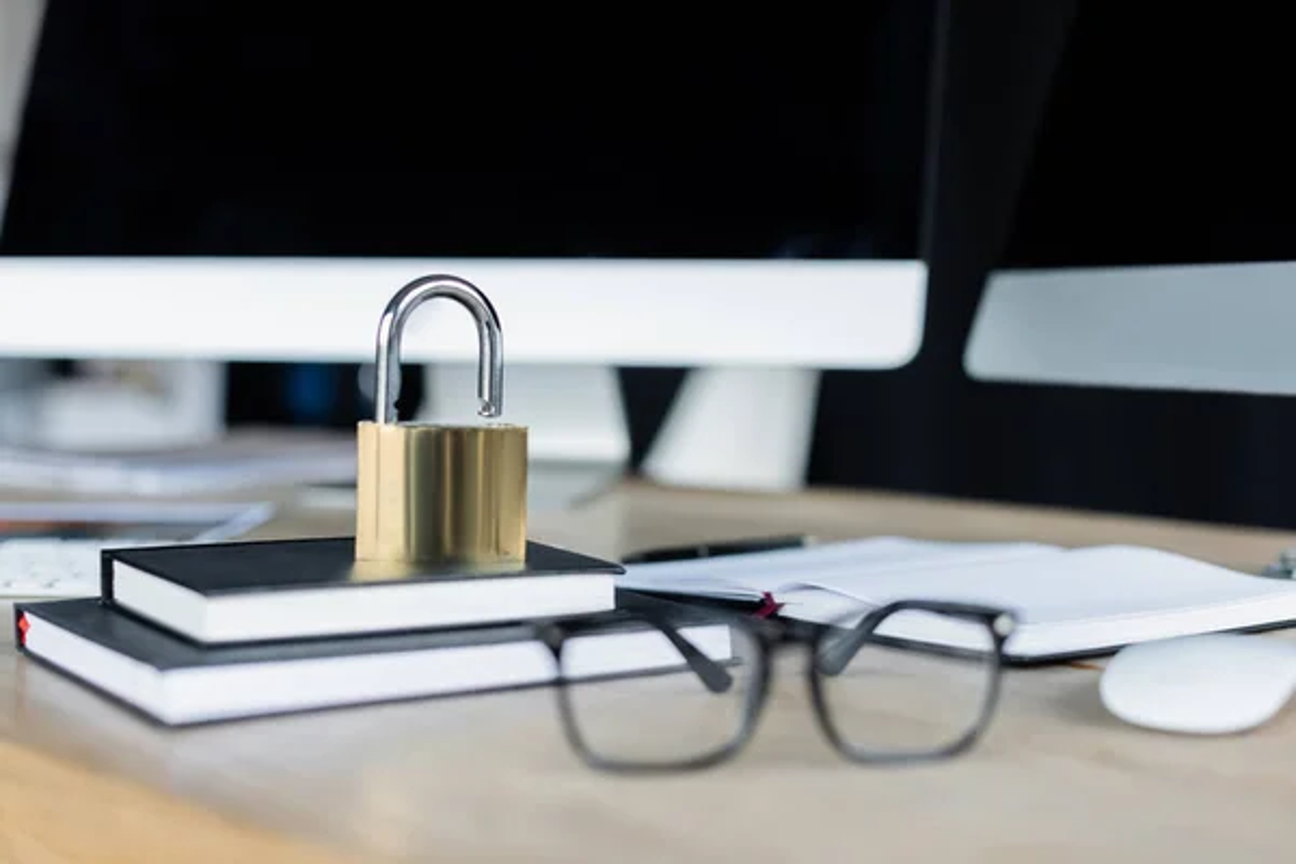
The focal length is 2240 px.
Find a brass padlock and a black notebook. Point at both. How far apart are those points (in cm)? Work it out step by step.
Brass padlock: at (441, 461), depth ≈ 72.5 cm
Black notebook: at (320, 664), depth ≈ 66.1 cm
Difference across the image ≈ 6.6 cm
Depth difference = 72.5 − 66.1 = 6.4 cm
Straight-line distance = √(difference across the image² + depth difference²) = √(6.6² + 6.4²) = 9.2 cm
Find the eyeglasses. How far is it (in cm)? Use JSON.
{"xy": [731, 679], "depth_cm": 70.1}
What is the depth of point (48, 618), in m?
0.716
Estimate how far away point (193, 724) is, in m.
0.642
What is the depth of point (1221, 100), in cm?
94.2
